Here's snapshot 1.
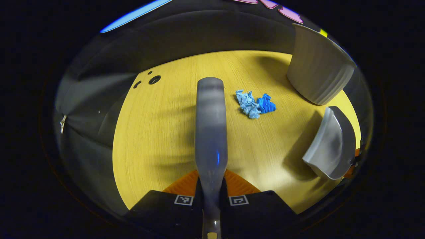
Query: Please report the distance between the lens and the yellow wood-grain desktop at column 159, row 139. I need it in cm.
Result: About 21.8 cm from the camera.
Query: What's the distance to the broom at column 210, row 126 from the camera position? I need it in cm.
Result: I'd estimate 11.4 cm.
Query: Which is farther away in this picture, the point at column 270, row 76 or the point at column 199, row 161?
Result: It would be the point at column 270, row 76.
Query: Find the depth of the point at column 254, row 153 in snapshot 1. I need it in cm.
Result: About 18.7 cm from the camera.
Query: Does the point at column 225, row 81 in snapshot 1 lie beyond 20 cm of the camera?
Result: yes
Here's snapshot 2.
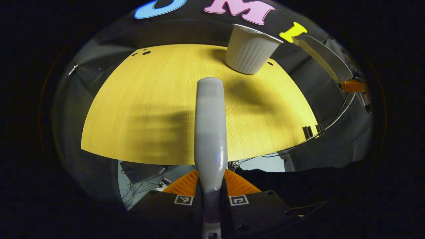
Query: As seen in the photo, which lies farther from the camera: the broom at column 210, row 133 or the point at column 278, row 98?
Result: Farther: the point at column 278, row 98
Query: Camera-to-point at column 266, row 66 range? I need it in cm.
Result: 52.9 cm or so.
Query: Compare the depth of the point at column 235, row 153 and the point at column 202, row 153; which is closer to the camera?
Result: That's the point at column 202, row 153.
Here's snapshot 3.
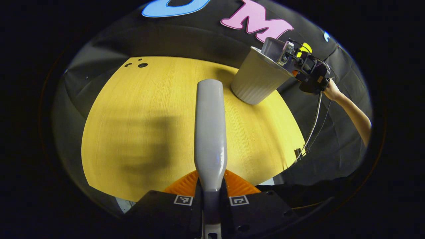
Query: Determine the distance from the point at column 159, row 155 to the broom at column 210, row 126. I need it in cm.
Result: ~20.7 cm
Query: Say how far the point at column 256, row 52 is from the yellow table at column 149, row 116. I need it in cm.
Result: Straight line: 43.7 cm.
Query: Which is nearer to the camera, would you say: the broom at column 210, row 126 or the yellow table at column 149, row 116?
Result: The broom is nearer the lens.
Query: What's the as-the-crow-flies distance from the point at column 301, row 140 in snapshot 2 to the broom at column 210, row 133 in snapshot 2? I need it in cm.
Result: It comes to 44.0 cm.
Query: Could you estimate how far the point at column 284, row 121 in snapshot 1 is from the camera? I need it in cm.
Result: I'd say 20.8 cm.
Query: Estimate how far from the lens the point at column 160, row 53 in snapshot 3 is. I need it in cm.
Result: It's roughly 44.4 cm from the lens.
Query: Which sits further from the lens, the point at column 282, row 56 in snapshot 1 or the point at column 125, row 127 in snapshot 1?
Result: The farther one is the point at column 282, row 56 in snapshot 1.
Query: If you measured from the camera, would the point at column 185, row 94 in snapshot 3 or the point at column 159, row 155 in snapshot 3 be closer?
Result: The point at column 159, row 155 in snapshot 3 is the nearer one.
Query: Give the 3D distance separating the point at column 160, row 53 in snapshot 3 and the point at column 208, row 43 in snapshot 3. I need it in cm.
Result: Somewhere around 28.1 cm.
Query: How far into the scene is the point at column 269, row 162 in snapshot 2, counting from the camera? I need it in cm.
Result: 117.3 cm from the camera.
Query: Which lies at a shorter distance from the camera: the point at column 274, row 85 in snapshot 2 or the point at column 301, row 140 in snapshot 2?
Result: The point at column 301, row 140 in snapshot 2 is closer to the camera.
